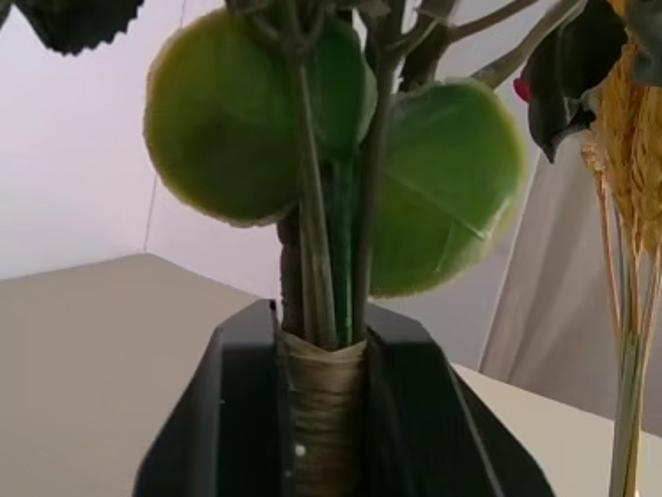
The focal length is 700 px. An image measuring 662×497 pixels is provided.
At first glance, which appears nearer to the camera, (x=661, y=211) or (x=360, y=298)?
(x=360, y=298)

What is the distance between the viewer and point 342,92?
0.257ft

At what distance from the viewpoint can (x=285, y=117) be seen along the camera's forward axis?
78 mm

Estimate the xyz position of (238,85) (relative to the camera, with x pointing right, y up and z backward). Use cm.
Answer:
(-1.0, 1.8, -7.8)

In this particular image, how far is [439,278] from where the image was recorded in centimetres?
8.9

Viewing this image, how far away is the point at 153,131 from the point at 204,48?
1.2 cm

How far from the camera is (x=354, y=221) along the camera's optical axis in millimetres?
79

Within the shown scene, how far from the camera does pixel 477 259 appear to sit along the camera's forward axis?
9.1 cm

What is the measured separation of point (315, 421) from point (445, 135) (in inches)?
1.44

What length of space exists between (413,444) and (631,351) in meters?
0.15

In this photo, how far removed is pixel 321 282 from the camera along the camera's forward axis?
79 mm

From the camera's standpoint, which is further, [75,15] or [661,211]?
[661,211]

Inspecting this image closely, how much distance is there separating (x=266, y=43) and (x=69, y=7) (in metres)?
0.03

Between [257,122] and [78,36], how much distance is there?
0.03 meters

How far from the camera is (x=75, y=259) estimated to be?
2.417 ft

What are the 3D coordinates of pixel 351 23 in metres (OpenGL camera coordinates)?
(0.002, 0.025, -0.080)

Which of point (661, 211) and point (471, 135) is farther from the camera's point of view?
point (661, 211)

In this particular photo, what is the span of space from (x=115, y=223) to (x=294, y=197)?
74.9 centimetres

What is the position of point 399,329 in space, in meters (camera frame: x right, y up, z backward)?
(0.008, -0.010, -0.083)

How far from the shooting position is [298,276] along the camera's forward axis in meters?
0.08

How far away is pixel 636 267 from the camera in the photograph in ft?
0.66
